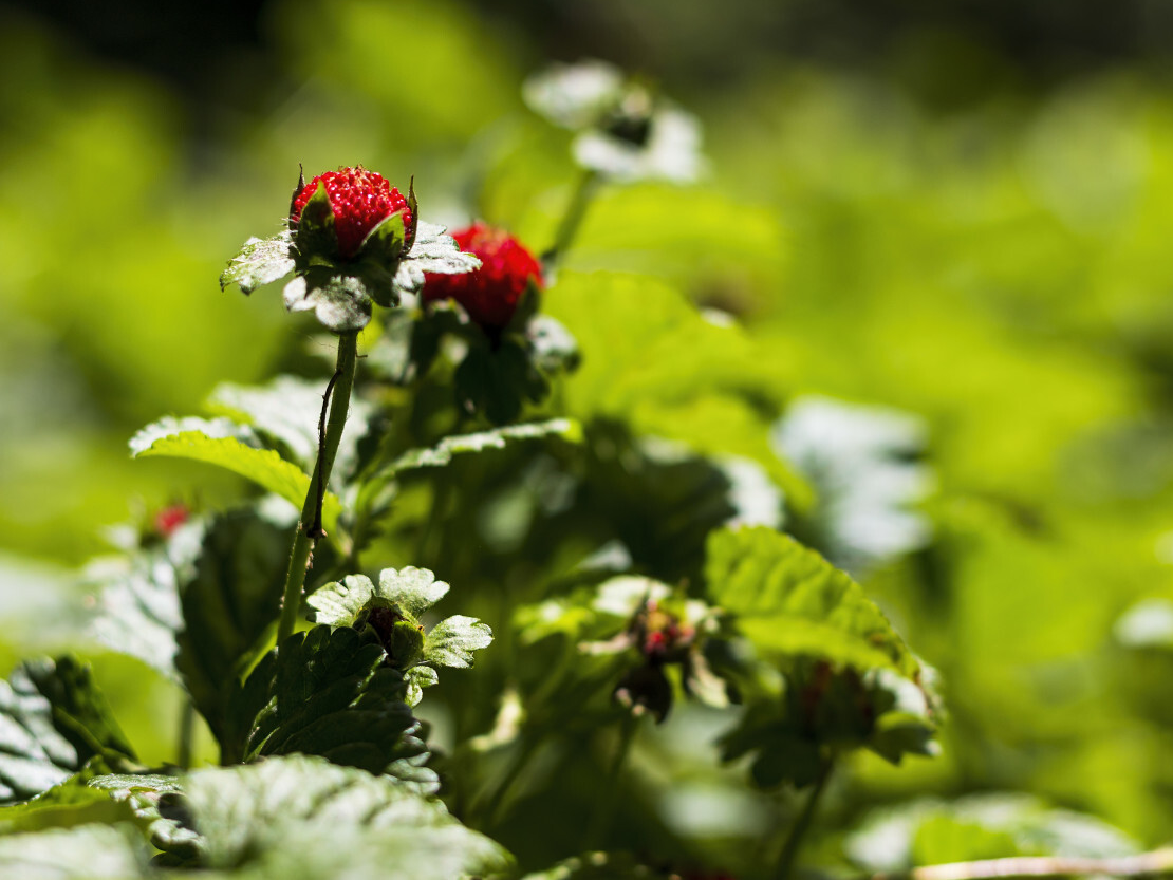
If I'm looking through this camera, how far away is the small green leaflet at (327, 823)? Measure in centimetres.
13.9 centimeters
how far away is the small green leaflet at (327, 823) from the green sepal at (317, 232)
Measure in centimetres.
5.2 centimeters
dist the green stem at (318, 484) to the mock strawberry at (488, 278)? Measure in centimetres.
3.1 centimeters
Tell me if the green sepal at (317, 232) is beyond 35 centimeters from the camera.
nope
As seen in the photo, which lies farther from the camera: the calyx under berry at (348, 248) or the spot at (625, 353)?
the spot at (625, 353)
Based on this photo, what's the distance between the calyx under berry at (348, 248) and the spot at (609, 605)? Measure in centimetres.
4.5 centimeters
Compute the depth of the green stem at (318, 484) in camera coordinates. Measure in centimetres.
15.8 centimeters
